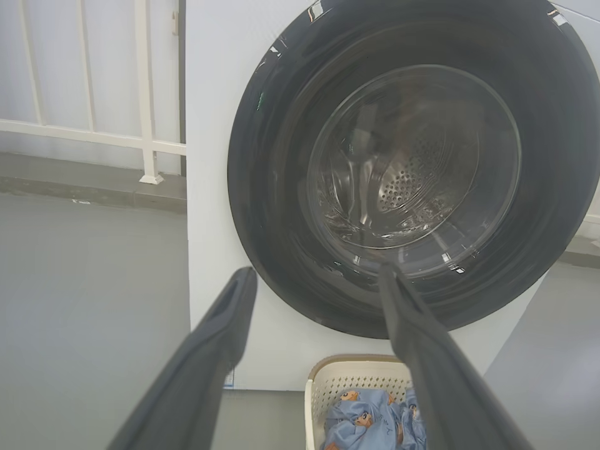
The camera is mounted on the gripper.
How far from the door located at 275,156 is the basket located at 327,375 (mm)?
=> That's roughly 387mm.
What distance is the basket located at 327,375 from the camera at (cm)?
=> The basket located at 327,375 sits about 53.4cm away.
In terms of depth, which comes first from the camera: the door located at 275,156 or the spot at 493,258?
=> That would be the door located at 275,156.
